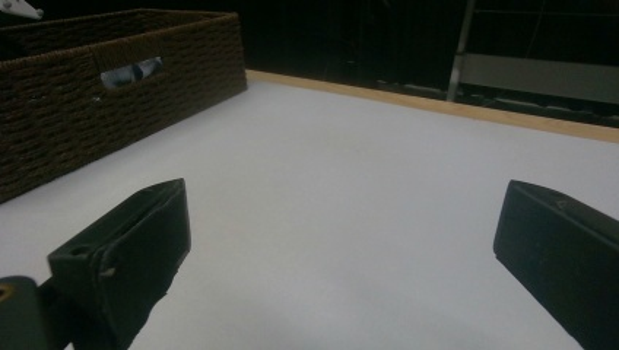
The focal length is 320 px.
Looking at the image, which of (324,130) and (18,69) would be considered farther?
(324,130)

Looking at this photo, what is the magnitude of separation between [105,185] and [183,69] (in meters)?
0.19

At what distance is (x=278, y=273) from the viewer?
228 mm

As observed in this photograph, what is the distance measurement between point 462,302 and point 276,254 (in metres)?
0.13

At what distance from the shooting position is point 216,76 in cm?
48.3

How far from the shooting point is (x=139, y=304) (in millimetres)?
65

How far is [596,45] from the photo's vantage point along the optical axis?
55.58 inches

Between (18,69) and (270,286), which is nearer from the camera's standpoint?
(270,286)

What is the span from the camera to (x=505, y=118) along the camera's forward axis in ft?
1.50

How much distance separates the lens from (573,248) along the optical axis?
6.7 centimetres

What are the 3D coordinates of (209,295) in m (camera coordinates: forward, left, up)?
(0.216, 0.068, -0.083)

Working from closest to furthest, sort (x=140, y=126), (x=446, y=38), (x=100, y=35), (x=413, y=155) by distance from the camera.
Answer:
(x=413, y=155), (x=140, y=126), (x=100, y=35), (x=446, y=38)

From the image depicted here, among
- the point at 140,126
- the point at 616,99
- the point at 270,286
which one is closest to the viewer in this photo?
the point at 270,286

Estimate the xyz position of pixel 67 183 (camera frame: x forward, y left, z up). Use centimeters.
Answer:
(33.7, 25.8, -0.9)

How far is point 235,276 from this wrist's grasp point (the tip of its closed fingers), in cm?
14.8

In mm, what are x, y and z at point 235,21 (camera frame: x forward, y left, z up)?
(484, 112, 235)

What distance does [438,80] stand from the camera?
195.5 centimetres

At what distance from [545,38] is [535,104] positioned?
44.7cm

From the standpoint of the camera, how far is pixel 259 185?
1.038ft

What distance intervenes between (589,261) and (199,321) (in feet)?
0.66

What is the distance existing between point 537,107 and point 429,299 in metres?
2.08

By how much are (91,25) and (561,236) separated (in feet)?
2.27

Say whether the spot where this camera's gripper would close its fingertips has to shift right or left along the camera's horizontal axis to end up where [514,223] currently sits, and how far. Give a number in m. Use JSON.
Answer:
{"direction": "right", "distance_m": 0.045}

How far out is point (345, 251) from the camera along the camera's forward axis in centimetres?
24.2

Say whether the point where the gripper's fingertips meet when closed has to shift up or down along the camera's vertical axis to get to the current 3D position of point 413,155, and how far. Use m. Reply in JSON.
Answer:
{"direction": "up", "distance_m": 0.028}

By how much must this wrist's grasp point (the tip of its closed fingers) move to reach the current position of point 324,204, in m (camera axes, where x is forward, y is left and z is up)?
(0.176, -0.006, -0.021)

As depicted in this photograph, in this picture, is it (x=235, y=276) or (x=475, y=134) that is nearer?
(x=235, y=276)
